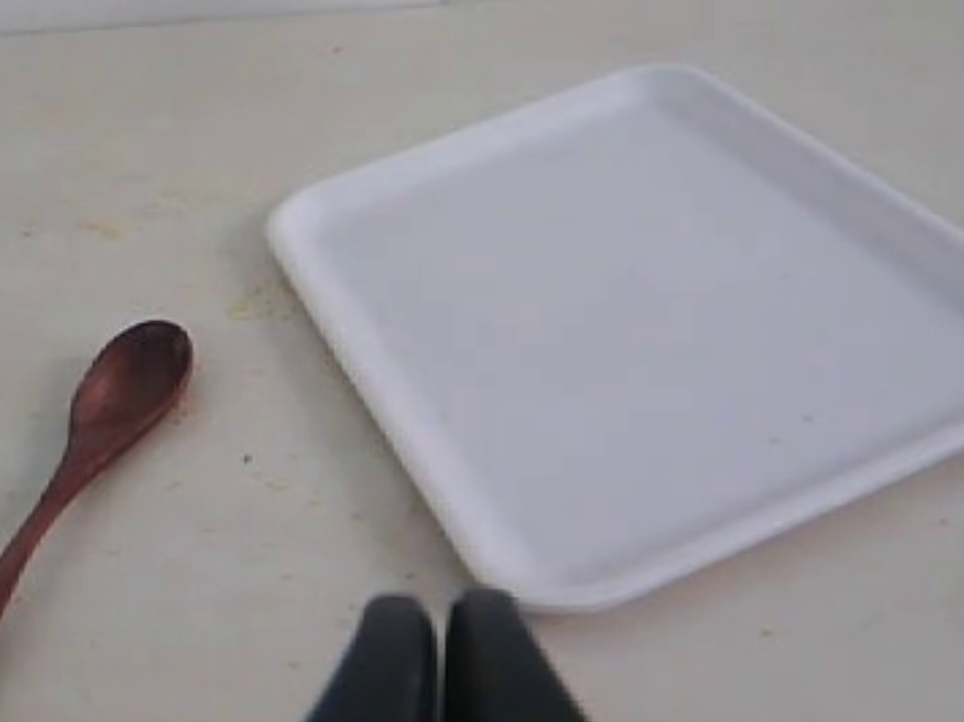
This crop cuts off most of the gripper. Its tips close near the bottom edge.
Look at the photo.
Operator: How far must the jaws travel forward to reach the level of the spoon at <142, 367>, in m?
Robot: about 0.324 m
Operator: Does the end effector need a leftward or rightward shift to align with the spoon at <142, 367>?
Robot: left
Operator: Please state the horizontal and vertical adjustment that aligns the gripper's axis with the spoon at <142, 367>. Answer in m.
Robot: left: 0.100 m; down: 0.100 m
